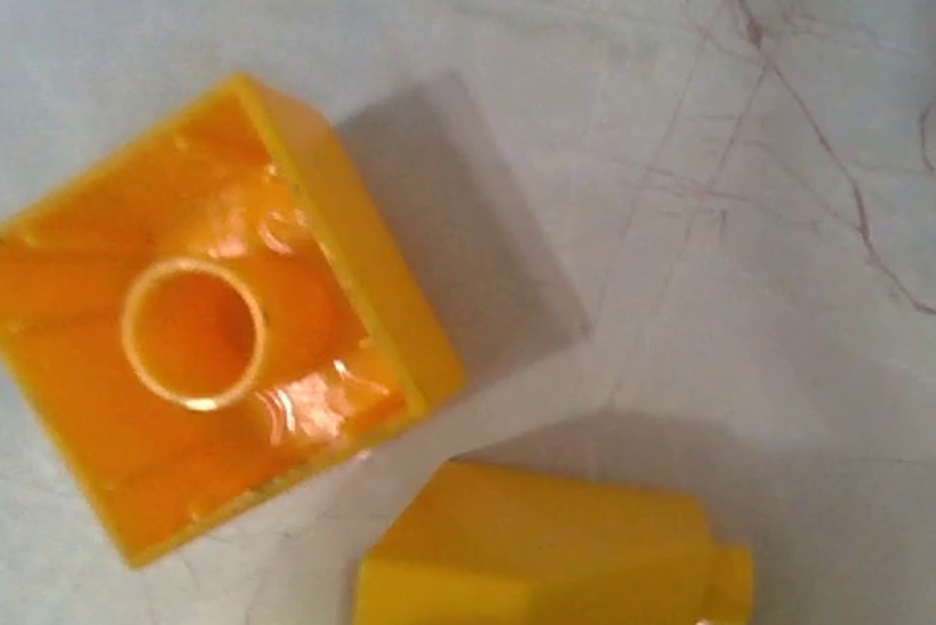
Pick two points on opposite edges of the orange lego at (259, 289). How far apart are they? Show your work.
Actual size ≈ 3.5 cm
Endpoints: (45, 421), (380, 215)
Apparent size = √((380 - 45)² + (421 - 215)²) = 393 px
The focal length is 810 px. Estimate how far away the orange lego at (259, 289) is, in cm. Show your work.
Distance = focal length × actual size / apparent size = 810 × 3.5 / 393 = 7.2 cm
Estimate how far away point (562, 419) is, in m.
0.089
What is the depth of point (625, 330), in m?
0.087
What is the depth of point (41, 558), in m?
0.097
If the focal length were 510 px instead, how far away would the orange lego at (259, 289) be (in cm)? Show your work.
Distance = focal length × actual size / apparent size = 510 × 3.5 / 393 = 4.5 cm
